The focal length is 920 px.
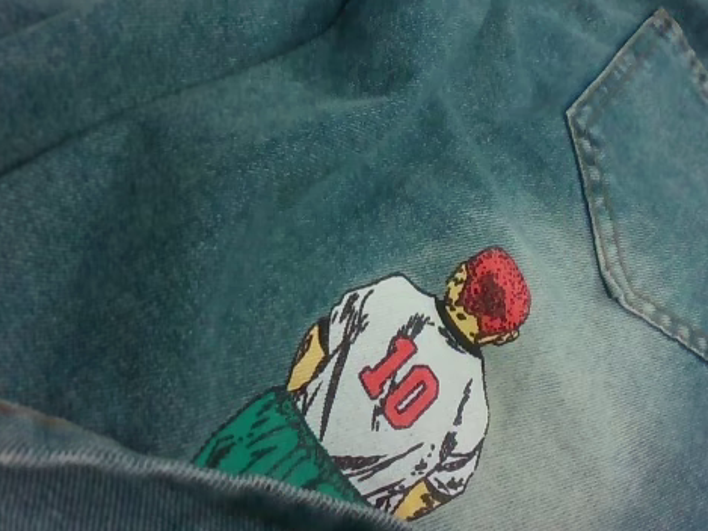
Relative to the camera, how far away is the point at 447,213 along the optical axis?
0.879ft

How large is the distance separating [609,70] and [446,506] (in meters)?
0.192

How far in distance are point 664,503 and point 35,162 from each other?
20.2 centimetres

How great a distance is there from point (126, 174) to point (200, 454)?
67 millimetres

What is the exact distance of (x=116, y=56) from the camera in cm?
22.1

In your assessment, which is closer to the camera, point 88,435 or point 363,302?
point 88,435

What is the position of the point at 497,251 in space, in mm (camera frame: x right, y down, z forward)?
(42, -4, 275)

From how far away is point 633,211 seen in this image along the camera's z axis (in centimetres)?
32.6

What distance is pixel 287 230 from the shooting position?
23.0 centimetres

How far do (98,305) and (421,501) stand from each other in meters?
0.095

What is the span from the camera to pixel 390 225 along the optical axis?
254 millimetres

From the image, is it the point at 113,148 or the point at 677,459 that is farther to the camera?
the point at 677,459

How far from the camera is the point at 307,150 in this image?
23.3cm

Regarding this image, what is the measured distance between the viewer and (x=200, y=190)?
8.54 inches

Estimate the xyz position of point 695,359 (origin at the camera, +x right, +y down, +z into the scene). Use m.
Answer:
(0.113, 0.031, 0.314)

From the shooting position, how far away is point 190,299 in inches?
8.22

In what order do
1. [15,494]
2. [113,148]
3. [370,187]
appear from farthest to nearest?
[370,187] > [113,148] > [15,494]

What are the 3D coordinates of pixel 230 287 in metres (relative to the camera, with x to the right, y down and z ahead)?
(-0.029, 0.005, 0.216)

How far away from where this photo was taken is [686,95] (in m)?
0.377

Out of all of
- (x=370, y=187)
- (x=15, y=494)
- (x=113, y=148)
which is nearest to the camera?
(x=15, y=494)

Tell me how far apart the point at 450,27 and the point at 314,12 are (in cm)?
4.1

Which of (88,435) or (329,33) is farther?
(329,33)

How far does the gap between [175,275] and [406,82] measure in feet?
0.305
